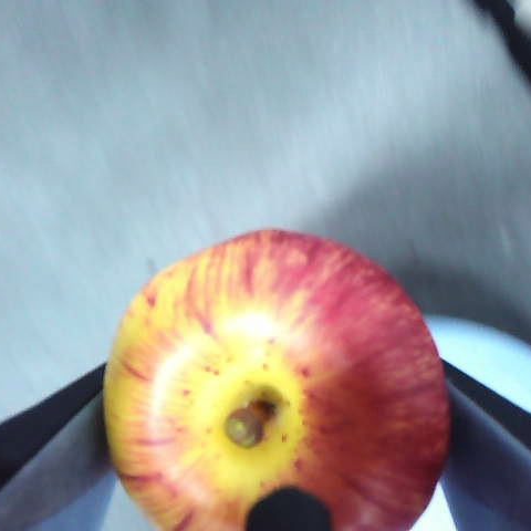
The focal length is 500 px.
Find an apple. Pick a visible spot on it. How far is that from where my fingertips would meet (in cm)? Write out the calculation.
Where the fingertips would meet: pixel (280, 360), depth ~ 13.4 cm
Apple: pixel (276, 364), depth ~ 8.4 cm
Forward = object depth - fingertip depth = 8.4 - 13.4 = -5.0 cm
Right of the fingertips ~ -0.1 cm
Down from the fingertips ~ -0.9 cm
Straight-line distance = sqrt(forward**2 + right**2 + down**2) = sqrt((-5.0)**2 + (-0.1)**2 + (-0.9)**2) = 5.1 cm
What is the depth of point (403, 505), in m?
0.083
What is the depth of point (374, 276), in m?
0.090
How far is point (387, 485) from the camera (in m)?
0.082
